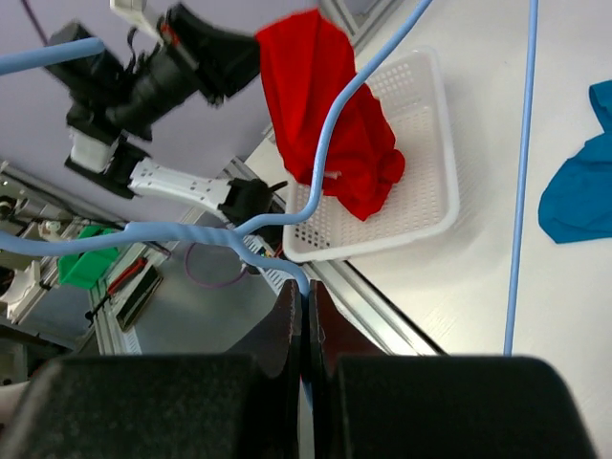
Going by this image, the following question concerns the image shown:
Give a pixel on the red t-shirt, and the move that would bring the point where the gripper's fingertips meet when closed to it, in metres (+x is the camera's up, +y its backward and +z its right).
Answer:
(325, 96), offset (0.182, -0.291, 0.020)

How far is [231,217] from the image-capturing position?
0.633 meters

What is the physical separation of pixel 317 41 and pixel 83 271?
92.7 centimetres

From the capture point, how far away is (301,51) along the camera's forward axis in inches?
16.13

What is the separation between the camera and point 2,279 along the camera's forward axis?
123.1cm

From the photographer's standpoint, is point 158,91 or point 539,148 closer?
point 158,91

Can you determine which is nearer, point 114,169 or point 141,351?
point 114,169

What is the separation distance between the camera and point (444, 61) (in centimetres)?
69.9

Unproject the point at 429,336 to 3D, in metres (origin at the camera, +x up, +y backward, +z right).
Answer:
(-0.140, -0.510, 0.164)

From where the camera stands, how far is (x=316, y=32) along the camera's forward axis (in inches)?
16.09

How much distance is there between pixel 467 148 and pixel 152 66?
46.7 cm

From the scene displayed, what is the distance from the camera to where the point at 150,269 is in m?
0.930

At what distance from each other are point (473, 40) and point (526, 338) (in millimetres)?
535

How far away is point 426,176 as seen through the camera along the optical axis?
61.5 cm

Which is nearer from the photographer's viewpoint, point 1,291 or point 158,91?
point 158,91

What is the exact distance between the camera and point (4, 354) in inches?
75.28

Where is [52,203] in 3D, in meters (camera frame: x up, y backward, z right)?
(0.060, -0.725, -0.504)

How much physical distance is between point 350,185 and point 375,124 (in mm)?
94
